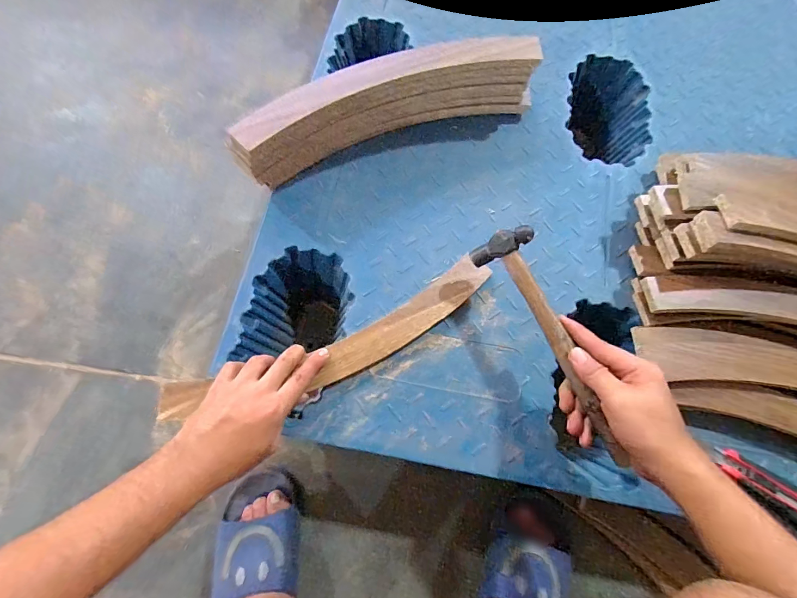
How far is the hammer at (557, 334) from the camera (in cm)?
42.5
